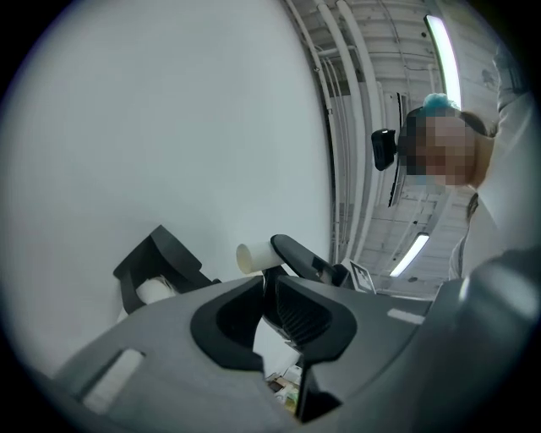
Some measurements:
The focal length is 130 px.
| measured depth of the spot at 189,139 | 17.7 centimeters |
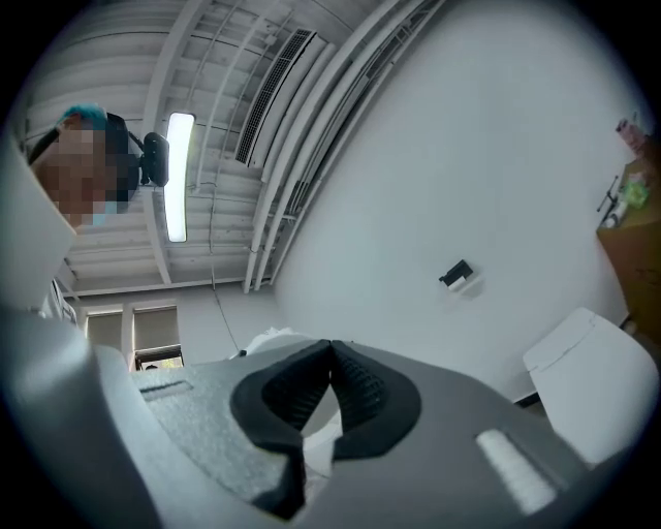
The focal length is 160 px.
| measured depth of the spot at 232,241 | 208.6 centimeters |
